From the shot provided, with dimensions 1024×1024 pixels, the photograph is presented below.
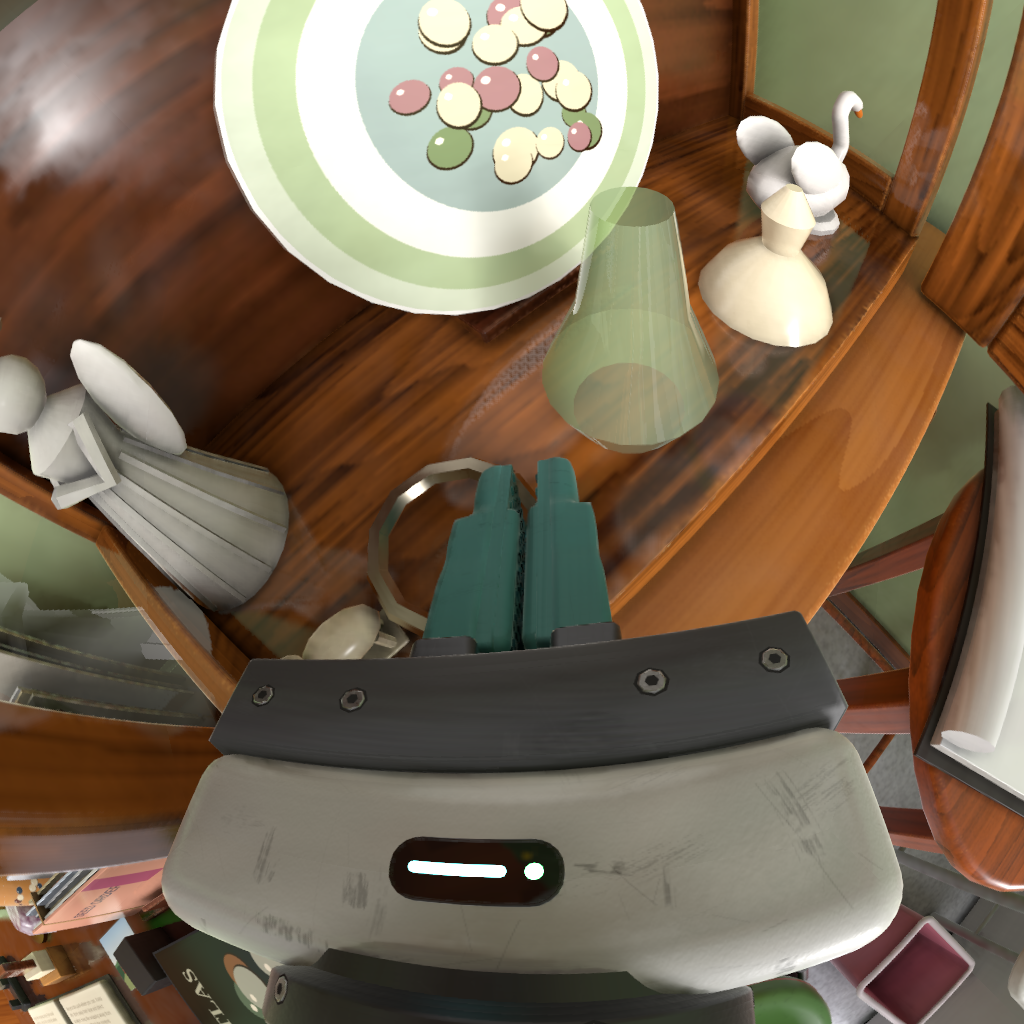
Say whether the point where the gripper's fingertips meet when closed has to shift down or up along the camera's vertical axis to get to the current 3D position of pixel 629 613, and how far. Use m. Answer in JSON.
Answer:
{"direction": "down", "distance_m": 0.050}

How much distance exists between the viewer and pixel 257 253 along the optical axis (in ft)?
0.620

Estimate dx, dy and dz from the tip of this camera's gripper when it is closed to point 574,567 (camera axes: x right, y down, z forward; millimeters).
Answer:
(6, 16, -57)

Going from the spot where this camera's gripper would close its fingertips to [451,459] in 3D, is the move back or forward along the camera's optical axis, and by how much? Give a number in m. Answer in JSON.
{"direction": "forward", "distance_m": 0.052}

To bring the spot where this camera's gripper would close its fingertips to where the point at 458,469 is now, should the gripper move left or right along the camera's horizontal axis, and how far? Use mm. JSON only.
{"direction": "left", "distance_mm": 26}

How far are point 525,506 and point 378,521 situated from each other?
0.054 m

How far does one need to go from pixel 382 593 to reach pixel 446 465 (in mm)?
51

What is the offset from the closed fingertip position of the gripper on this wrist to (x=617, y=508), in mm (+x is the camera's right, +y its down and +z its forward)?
(35, 3, 29)

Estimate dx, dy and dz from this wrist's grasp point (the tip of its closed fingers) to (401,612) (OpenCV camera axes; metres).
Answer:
(-0.043, 0.037, -0.003)

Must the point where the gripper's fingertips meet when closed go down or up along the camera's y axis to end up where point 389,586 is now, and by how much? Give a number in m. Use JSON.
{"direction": "down", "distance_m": 0.030}

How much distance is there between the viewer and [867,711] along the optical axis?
277 millimetres

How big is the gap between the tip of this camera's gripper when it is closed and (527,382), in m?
0.083

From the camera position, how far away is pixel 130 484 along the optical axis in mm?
137

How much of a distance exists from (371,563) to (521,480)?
6.0 centimetres

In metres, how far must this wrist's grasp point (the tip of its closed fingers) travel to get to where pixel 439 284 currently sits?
0.105

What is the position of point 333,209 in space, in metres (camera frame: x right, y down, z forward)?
(-0.064, -0.109, 0.136)

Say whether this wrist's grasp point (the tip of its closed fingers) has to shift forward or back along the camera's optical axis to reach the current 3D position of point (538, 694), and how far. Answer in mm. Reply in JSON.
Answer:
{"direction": "back", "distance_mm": 93}

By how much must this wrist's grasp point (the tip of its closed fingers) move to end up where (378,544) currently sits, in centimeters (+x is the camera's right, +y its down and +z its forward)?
(-5.4, 1.6, 0.8)

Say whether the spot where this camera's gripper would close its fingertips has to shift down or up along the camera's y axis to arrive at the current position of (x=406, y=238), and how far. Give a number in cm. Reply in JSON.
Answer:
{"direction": "up", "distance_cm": 10.4}

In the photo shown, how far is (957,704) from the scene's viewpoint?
166mm
